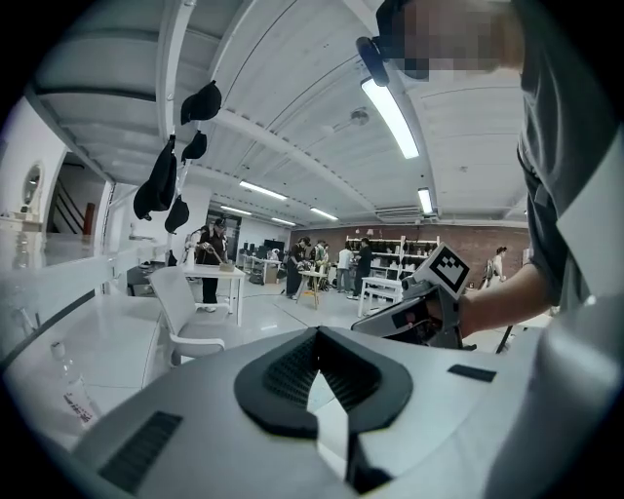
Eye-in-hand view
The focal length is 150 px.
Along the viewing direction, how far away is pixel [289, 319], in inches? 90.6
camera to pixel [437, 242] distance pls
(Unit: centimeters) 324.2
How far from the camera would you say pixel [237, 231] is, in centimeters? 507.2
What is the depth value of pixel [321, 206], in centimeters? 485.7
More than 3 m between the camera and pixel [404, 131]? no
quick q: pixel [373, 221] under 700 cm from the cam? yes
